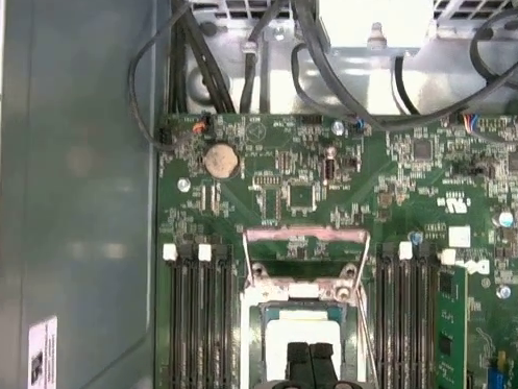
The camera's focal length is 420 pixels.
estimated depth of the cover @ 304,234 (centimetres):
24.7
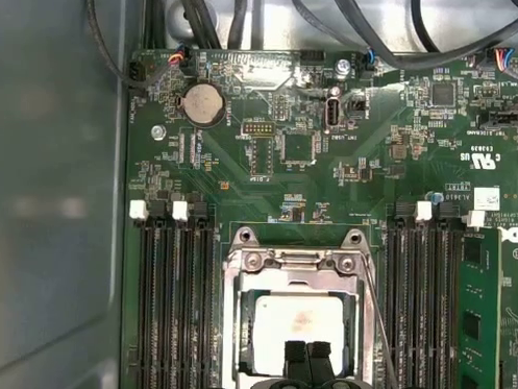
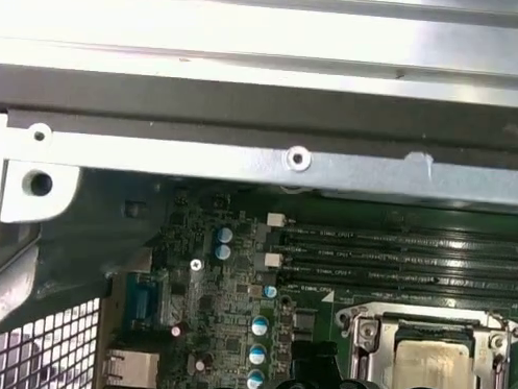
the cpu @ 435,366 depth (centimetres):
20.7
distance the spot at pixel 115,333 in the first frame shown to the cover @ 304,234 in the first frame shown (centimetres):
11.5
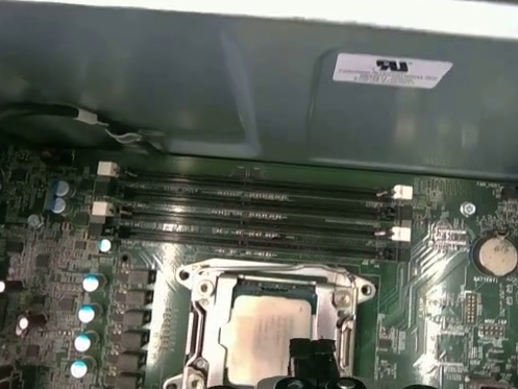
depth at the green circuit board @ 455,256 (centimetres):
21.0
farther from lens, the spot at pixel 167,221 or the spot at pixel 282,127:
spot at pixel 167,221
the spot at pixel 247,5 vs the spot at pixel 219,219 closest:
spot at pixel 247,5
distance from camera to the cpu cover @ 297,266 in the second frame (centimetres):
20.2
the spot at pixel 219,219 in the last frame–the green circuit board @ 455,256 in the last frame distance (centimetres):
12.5
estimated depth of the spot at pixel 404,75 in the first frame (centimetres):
26.2
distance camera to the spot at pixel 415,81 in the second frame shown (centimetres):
20.8
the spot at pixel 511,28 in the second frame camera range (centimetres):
19.1
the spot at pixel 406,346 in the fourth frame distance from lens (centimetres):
20.4
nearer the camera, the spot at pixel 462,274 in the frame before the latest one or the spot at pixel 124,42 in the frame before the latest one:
spot at pixel 462,274 in the frame before the latest one
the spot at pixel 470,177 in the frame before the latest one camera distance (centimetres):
7.5
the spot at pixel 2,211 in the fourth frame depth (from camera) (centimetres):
22.3
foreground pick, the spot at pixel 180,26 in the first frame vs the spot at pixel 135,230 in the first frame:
spot at pixel 135,230 in the first frame
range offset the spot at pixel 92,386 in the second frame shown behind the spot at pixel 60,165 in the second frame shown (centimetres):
3.0
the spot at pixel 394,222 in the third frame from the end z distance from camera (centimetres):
20.0
